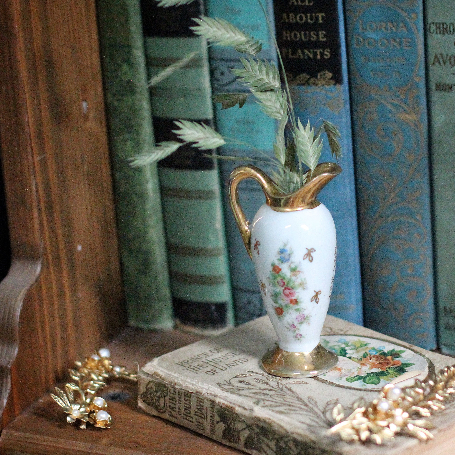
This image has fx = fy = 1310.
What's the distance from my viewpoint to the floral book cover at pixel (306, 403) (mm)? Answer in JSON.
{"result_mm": 639}
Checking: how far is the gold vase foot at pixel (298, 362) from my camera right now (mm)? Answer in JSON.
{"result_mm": 671}
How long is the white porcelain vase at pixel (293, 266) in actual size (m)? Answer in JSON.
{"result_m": 0.10}
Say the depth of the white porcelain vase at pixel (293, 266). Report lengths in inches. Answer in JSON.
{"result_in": 25}
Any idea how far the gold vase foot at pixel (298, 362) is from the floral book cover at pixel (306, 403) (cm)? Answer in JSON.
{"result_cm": 4}
